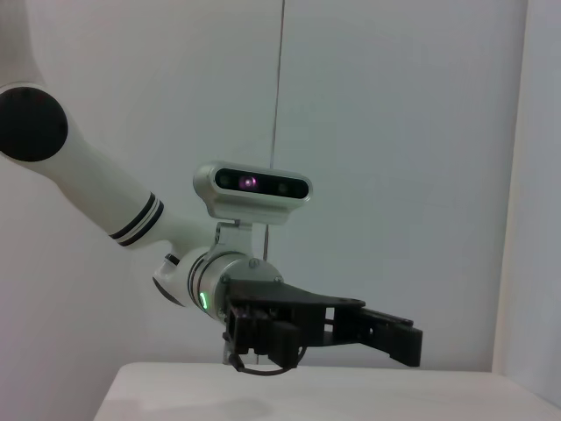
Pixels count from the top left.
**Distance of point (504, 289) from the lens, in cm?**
84.1cm

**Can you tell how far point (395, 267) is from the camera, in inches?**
32.3in

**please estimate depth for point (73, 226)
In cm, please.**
73.9cm

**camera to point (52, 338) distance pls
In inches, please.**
29.3in

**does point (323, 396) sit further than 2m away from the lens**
no

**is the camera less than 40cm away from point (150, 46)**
no

